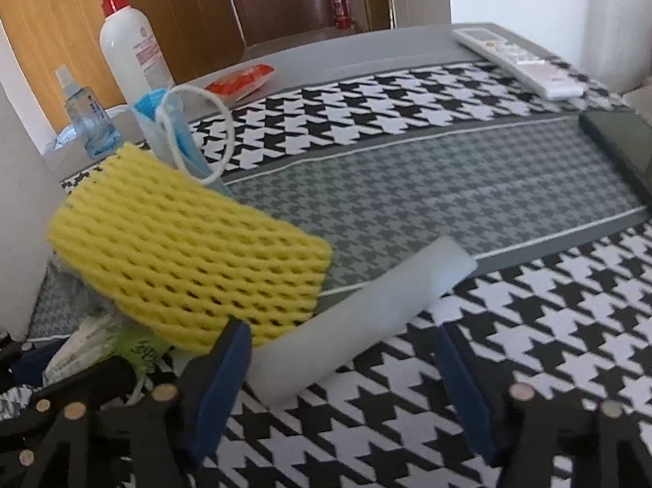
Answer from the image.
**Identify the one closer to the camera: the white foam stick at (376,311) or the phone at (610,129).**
white foam stick

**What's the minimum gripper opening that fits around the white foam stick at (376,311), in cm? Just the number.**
2.1

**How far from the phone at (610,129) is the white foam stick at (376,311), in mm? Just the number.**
221

